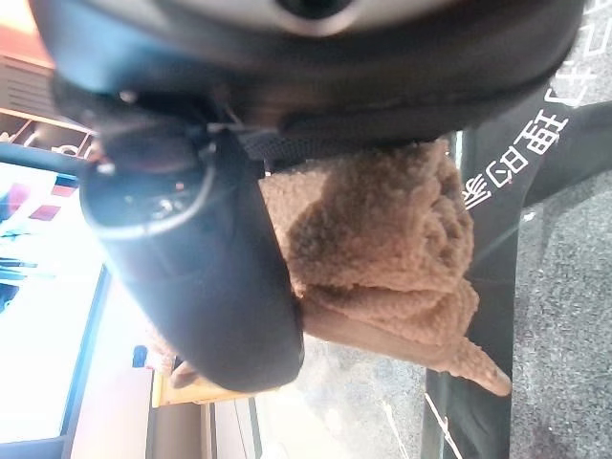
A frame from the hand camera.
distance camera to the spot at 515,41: 45 millimeters
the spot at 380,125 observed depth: 62 millimeters
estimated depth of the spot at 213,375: 82 millimeters
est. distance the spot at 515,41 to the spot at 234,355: 89 millimeters
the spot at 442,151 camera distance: 72 millimeters
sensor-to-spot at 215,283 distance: 64 millimeters
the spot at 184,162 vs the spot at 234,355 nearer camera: the spot at 184,162
